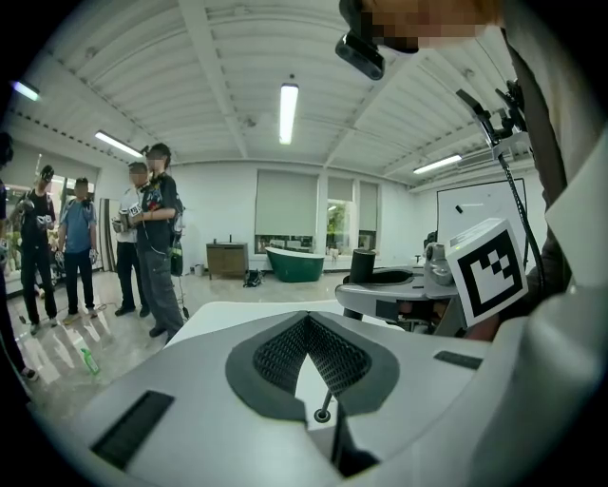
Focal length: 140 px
How far back from the lens is the point at x=274, y=119?
1.75 m

Give me the range from the camera to the point at x=229, y=276.
2.98 m

please estimate depth for the point at x=274, y=236
3.65 m

